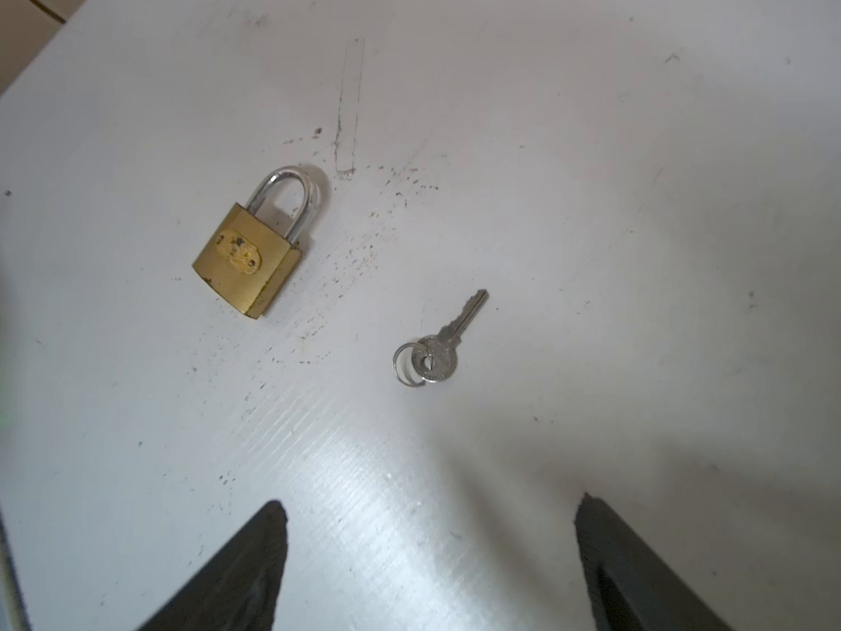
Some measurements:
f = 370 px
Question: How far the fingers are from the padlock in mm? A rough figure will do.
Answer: 146 millimeters

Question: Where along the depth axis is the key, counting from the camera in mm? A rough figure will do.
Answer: 160 millimeters

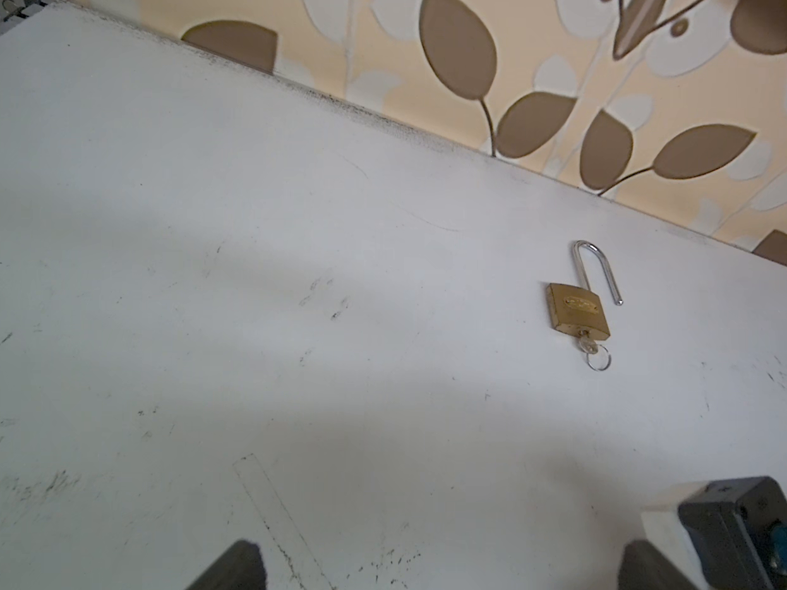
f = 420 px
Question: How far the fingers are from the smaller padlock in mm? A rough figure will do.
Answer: 321 millimeters

